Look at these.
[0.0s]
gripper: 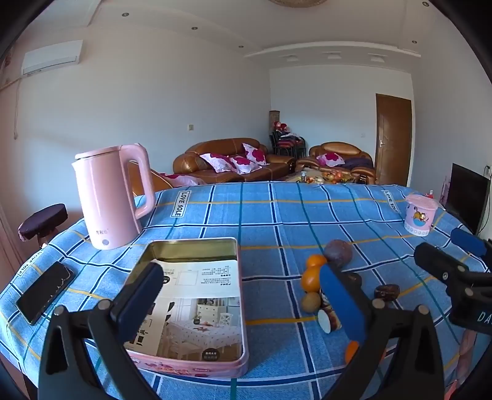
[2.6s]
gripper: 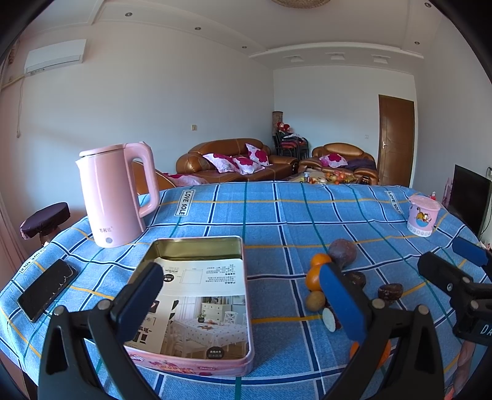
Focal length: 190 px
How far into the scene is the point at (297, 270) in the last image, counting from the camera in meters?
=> The camera is 0.28 m from the point at (297, 270) in the last image.
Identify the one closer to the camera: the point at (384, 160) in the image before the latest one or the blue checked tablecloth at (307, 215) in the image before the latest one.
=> The blue checked tablecloth at (307, 215) in the image before the latest one, it seems.
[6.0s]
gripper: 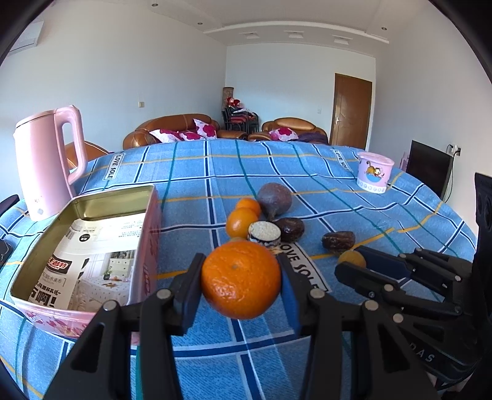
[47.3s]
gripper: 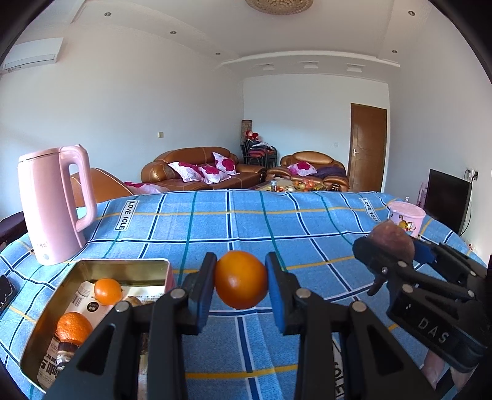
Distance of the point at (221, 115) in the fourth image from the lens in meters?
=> The depth is 3.62 m.
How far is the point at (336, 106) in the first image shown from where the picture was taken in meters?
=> About 3.34 m from the camera.
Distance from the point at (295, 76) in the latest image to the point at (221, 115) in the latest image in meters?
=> I'd say 2.05 m.
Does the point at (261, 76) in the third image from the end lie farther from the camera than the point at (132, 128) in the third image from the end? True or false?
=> true
